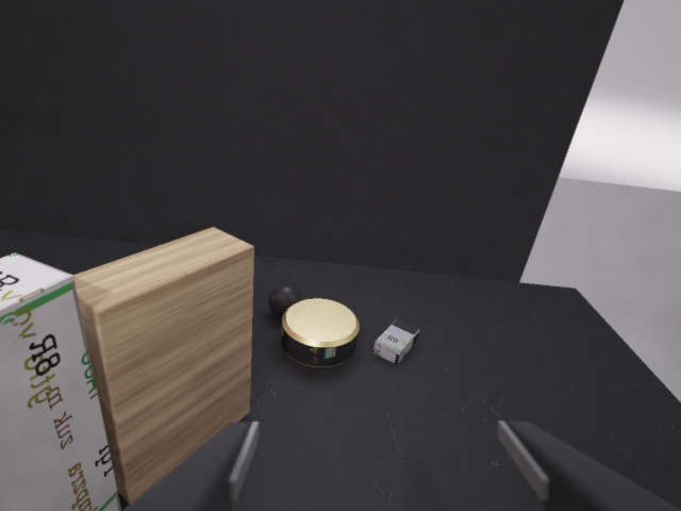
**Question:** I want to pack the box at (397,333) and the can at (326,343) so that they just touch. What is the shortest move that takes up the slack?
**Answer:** 0.02 metres

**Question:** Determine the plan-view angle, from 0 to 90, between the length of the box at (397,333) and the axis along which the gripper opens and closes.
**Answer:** 57°

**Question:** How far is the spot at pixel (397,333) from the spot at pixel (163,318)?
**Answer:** 0.29 metres

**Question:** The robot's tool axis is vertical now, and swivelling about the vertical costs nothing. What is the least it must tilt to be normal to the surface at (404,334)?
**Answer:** 1°

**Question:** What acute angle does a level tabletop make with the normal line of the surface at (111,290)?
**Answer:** 90°

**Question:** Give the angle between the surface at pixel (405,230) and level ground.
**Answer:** 90°

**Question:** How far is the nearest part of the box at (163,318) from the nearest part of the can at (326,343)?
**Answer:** 0.08 metres

